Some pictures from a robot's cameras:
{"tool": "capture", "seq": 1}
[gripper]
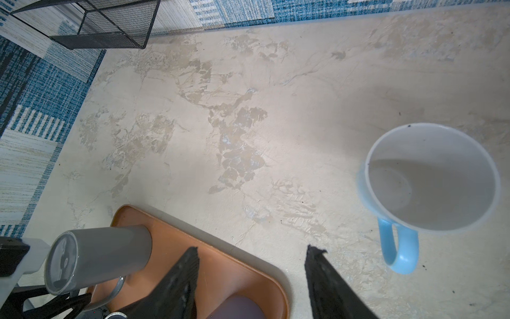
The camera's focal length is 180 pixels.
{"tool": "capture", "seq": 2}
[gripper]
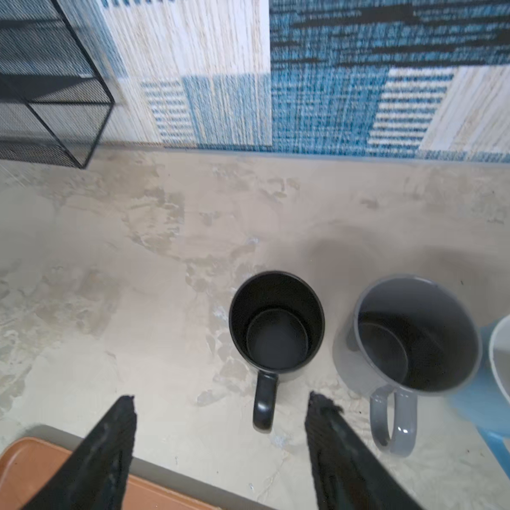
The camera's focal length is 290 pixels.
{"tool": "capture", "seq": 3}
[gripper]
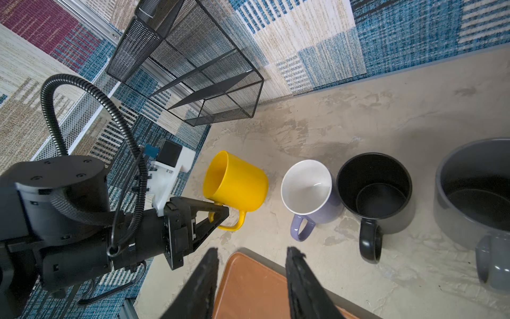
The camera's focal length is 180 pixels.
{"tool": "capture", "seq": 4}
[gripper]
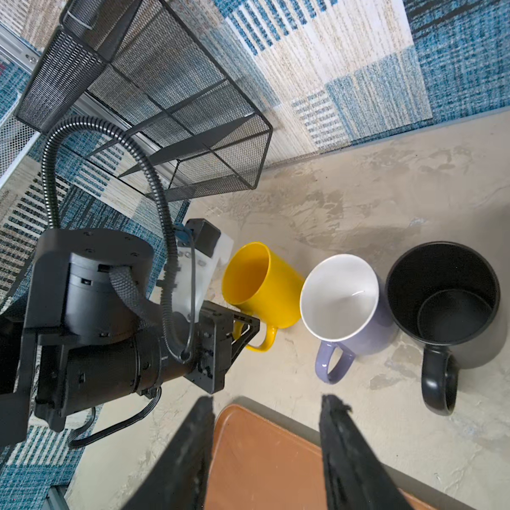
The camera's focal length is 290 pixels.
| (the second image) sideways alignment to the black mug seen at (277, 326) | Right by 68mm. |
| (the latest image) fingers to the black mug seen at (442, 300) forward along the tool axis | 187mm. |
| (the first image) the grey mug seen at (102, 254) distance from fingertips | 291mm. |
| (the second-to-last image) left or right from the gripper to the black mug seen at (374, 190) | Right. |
